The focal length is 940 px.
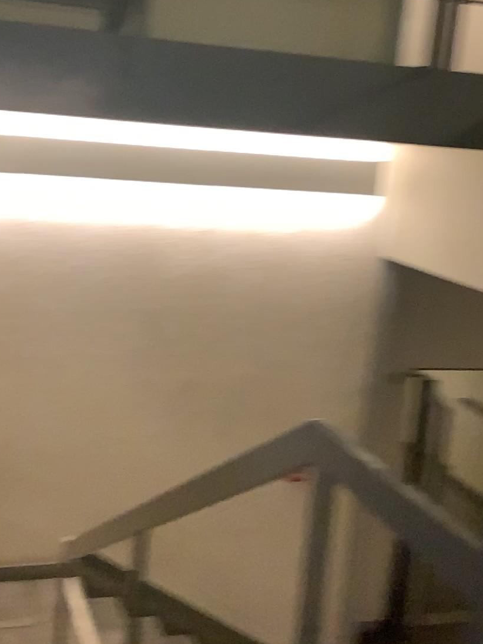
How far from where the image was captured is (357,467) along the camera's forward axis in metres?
1.84

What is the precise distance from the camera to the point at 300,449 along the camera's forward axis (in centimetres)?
206

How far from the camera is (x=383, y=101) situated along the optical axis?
4.22 metres

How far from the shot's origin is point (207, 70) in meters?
3.94

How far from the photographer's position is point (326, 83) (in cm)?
414

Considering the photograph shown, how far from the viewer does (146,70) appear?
3856 mm

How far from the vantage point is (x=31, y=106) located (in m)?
3.76

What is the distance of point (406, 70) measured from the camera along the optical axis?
4275 millimetres

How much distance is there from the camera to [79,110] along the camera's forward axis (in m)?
3.83
